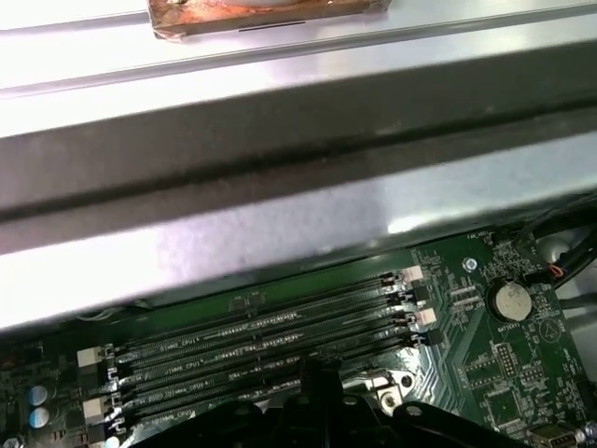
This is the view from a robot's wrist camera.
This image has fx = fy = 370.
At which pixel can you see a coin cell battery, and how far away, in millimetres? Not visible? Then just say "NOT_FOUND". -> x=510, y=301, 191 mm
Point to the case wall. Not visible? Then just say "NOT_FOUND". -> x=281, y=168
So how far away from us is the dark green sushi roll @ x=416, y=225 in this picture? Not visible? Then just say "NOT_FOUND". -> NOT_FOUND
